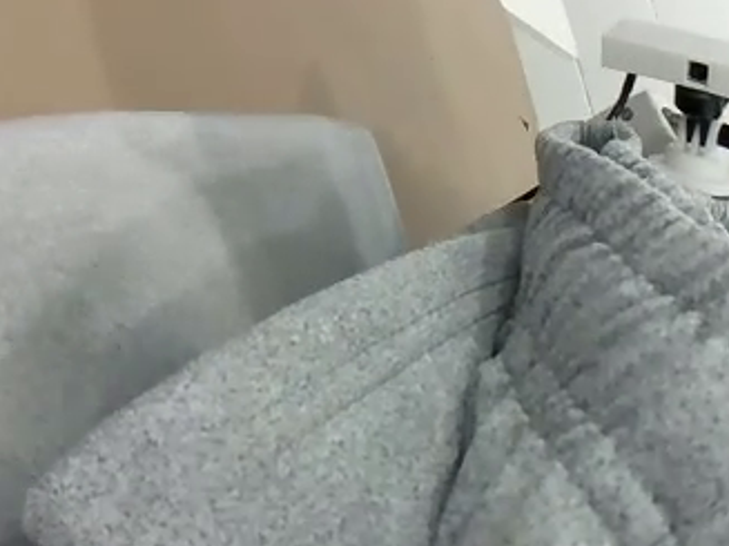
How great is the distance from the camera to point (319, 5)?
0.347 metres

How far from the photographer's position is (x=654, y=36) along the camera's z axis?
296 mm

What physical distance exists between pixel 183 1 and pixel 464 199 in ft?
0.847

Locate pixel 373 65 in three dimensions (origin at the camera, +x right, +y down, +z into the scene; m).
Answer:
(0.004, -0.102, 0.387)

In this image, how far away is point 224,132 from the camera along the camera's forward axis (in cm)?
23.0

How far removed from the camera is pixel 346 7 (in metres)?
0.374

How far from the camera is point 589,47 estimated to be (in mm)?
1545

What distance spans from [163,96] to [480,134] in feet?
1.130

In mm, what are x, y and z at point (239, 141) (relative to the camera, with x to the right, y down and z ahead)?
(-37, -39, 235)

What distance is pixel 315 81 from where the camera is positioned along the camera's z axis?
0.324 metres

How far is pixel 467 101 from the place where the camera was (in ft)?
1.734

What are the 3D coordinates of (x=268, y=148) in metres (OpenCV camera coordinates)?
(-0.030, -0.040, 0.252)

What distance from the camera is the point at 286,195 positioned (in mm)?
254

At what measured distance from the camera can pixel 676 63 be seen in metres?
0.290
